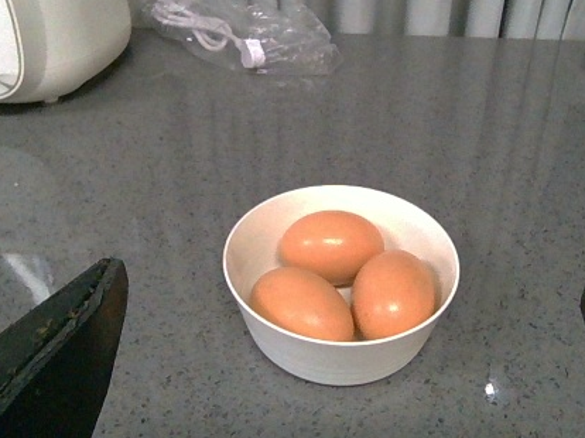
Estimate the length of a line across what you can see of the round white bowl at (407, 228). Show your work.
Physical size ≈ 11.4 cm
Edge pixels: (306, 188), (390, 373)
Apparent size = √((390 − 306)² + (373 − 188)²) = 203 px
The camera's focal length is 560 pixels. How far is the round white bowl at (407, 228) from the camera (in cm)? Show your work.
Distance from the camera = focal length × physical size ÷ apparent size = 560 × 11.4 ÷ 203 = 31.4 cm
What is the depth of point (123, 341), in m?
0.297
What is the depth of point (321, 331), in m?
0.258
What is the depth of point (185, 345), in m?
0.296
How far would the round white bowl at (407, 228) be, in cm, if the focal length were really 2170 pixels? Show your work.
Distance from the camera = focal length × physical size ÷ apparent size = 2170 × 11.4 ÷ 203 = 121.9 cm
